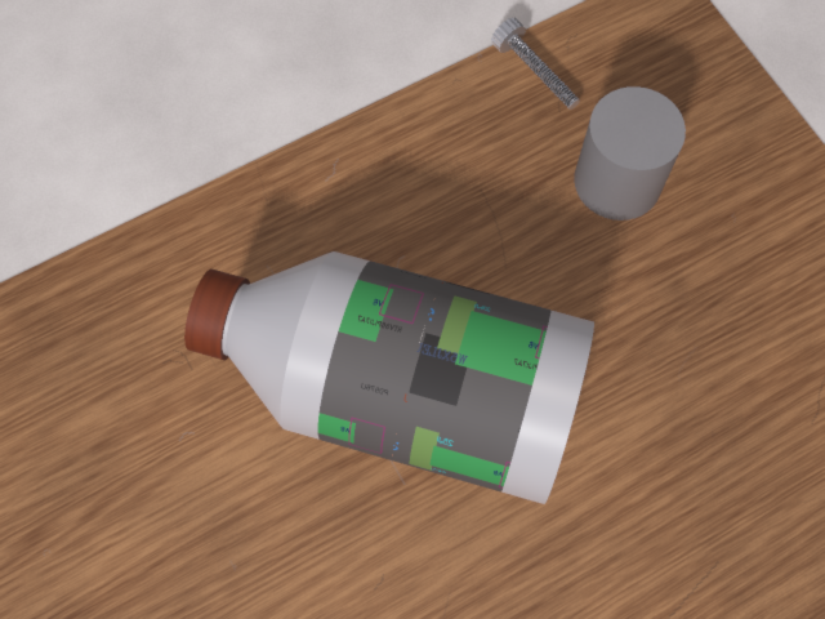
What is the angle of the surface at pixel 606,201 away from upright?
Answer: About 0 deg
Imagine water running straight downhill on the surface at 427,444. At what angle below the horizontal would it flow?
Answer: About 62 deg
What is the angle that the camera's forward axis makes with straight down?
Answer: About 22 deg
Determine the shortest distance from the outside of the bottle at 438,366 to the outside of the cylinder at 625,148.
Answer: About 2.4 inches
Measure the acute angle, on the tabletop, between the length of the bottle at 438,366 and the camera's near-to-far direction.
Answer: About 75 deg
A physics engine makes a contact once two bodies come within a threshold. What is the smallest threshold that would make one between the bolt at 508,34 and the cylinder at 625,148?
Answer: About 0.7 inches
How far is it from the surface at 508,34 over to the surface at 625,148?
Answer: About 3.3 inches
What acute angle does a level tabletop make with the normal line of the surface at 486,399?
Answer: About 67 deg
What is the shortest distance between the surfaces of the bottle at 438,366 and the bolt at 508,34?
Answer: About 4.1 inches
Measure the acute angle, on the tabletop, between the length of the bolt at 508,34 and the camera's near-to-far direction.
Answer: About 40 deg
